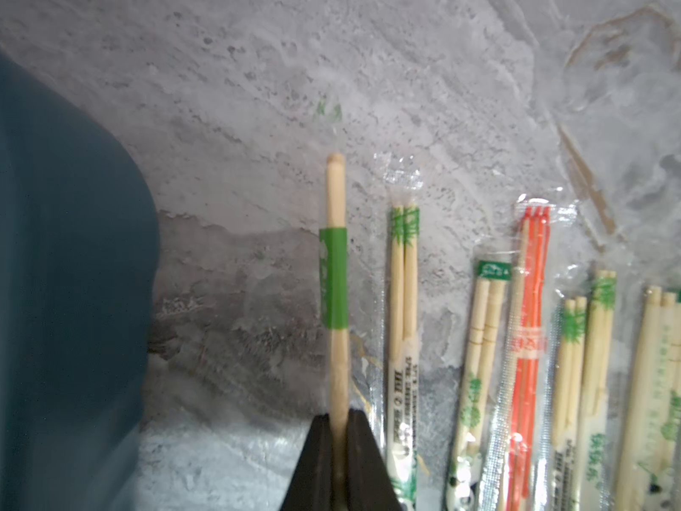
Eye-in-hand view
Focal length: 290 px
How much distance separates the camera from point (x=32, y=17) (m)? Roughly 0.092 metres
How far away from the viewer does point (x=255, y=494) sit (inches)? Roughly 4.1 inches
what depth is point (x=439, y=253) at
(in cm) Roughly 11.0 centimetres
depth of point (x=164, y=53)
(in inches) Roughly 3.8 inches
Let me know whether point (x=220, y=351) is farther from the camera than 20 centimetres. No
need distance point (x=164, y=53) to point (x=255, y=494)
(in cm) Roughly 14.9 centimetres
